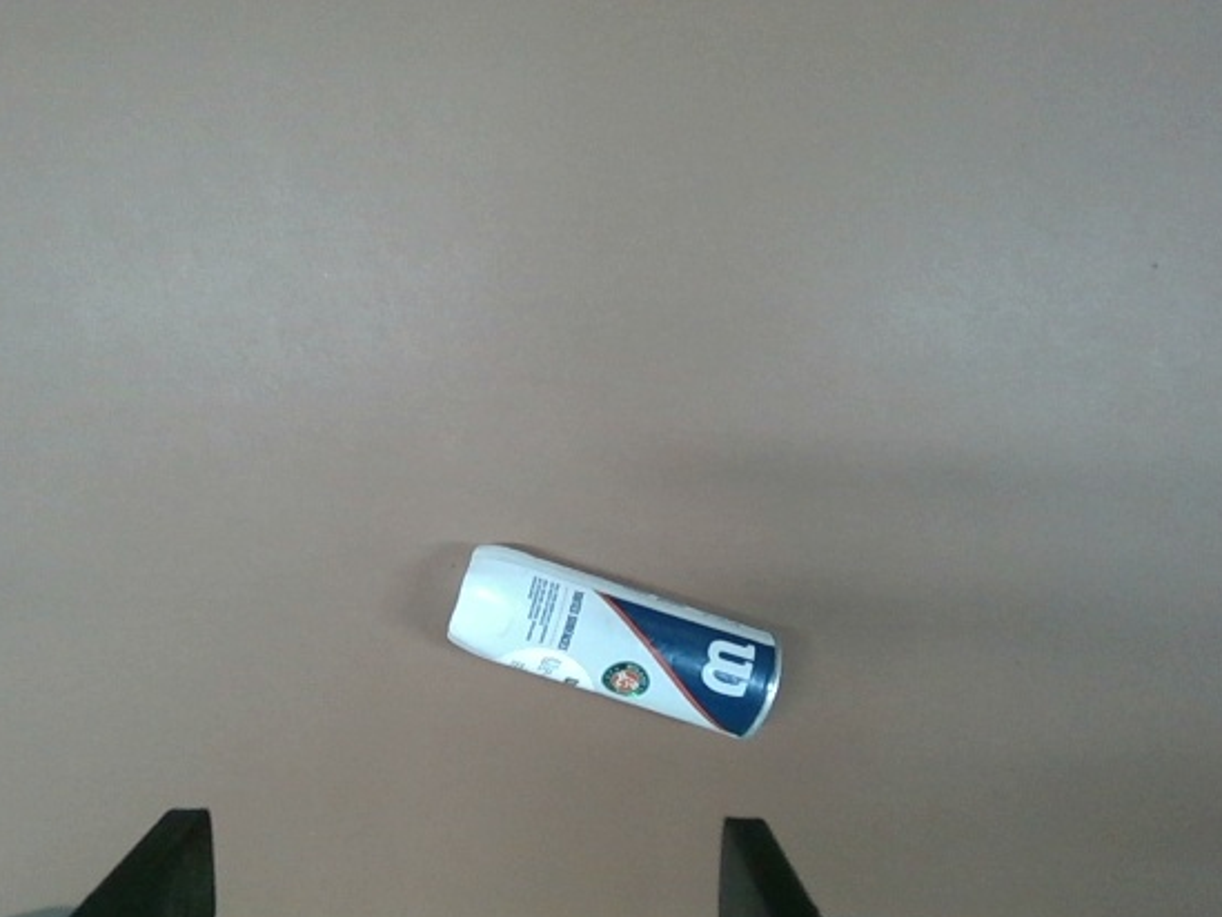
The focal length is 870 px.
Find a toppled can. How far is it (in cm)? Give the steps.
Location: (615, 642)
Edge pixels: (458, 589), (778, 694)
Size in pixels = sqrt((778 - 458)^2 + (694 - 589)^2) = 337 px
Physical size ≈ 21.4 cm
Depth = focal length * physical size / size in pixels = 870 * 21.4 / 337 = 55.2 cm
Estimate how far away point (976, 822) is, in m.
0.643
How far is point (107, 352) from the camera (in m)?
0.581
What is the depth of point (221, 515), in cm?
60.2
